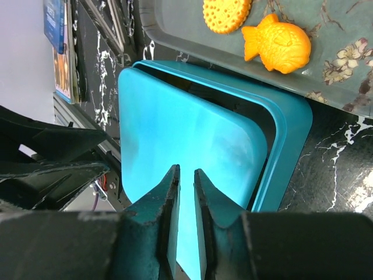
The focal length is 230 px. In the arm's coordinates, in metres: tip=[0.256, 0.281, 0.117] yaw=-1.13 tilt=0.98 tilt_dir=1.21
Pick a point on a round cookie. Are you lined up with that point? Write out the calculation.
Round cookie: pixel (227, 15)
Spot straight below the gripper: (219, 160)
Offset right in the picture ≈ -0.032 m, ignoring height (the point only appears right of the landing spot because of the viewpoint)
Offset up in the picture ≈ 0.116 m
Picture right, in the arm's axes = (cos(yaw), sin(yaw)) = (cos(-1.13), sin(-1.13)) = (0.427, -0.904)
Picture up, in the arm's axes = (-sin(yaw), cos(yaw)) = (0.904, 0.427)
Move = offset right × picture right + offset up × picture up = -0.032 × (0.427, -0.904) + 0.116 × (0.904, 0.427) = (0.091, 0.078) m
Goal = tip + move = (0.256, 0.281) + (0.091, 0.078) = (0.347, 0.359) m
Length of the move = √(0.091² + 0.078²) = 0.120 m
Lined up (within 0.02 m)? 0.120 ≥ 0.02, so no
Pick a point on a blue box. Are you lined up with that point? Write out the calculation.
Blue box: pixel (291, 145)
Spot straight below the gripper: (219, 160)
Offset right in the picture ≈ 0.041 m
Offset up in the picture ≈ 0.013 m
Picture right, in the arm's axes = (cos(yaw), sin(yaw)) = (cos(-1.13), sin(-1.13)) = (0.427, -0.904)
Picture up, in the arm's axes = (-sin(yaw), cos(yaw)) = (0.904, 0.427)
Move = offset right × picture right + offset up × picture up = 0.041 × (0.427, -0.904) + 0.013 × (0.904, 0.427) = (0.029, -0.032) m
Goal = tip + move = (0.256, 0.281) + (0.029, -0.032) = (0.285, 0.249) m
Length of the move = √(0.029² + (-0.032)²) = 0.043 m
Lined up (within 0.02 m)? 0.043 ≥ 0.02, so no
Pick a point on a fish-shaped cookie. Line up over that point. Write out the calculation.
Fish-shaped cookie: pixel (277, 44)
Spot straight below the gripper: (219, 160)
Offset right in the picture ≈ 0.018 m
Offset up in the picture ≈ 0.085 m
Picture right, in the arm's axes = (cos(yaw), sin(yaw)) = (cos(-1.13), sin(-1.13)) = (0.427, -0.904)
Picture up, in the arm's axes = (-sin(yaw), cos(yaw)) = (0.904, 0.427)
Move = offset right × picture right + offset up × picture up = 0.018 × (0.427, -0.904) + 0.085 × (0.904, 0.427) = (0.085, 0.020) m
Goal = tip + move = (0.256, 0.281) + (0.085, 0.020) = (0.341, 0.301) m
Length of the move = √(0.085² + 0.020²) = 0.087 m
Lined up before moving (within 0.02 m)? 0.087 ≥ 0.02, so no
